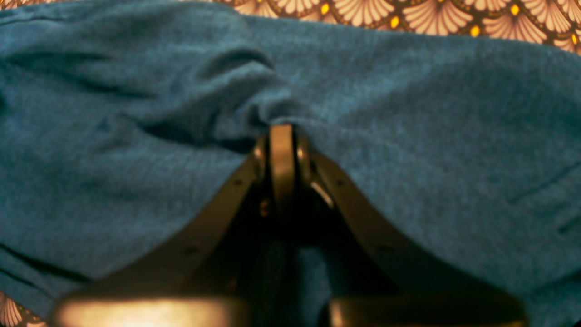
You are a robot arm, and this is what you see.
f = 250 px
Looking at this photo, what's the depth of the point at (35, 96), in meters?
0.138 meters

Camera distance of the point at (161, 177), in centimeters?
10.9 centimeters

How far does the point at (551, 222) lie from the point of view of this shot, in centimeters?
9.9 centimeters

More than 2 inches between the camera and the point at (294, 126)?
yes

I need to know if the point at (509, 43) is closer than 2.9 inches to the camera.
no

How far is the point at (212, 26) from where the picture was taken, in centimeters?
12.6 centimeters

